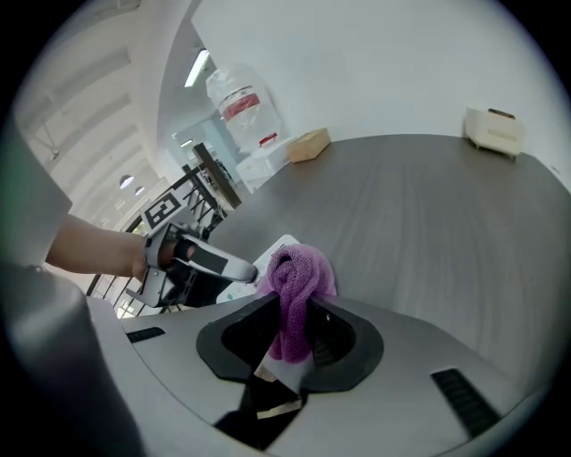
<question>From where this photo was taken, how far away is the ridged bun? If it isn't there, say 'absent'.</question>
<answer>absent</answer>
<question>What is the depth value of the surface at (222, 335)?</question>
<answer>I'd estimate 4.8 cm.</answer>
